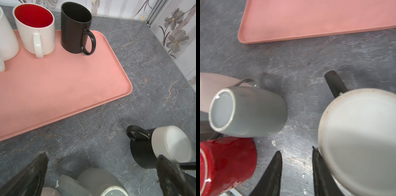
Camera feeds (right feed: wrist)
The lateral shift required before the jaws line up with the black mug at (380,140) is 61 mm right.
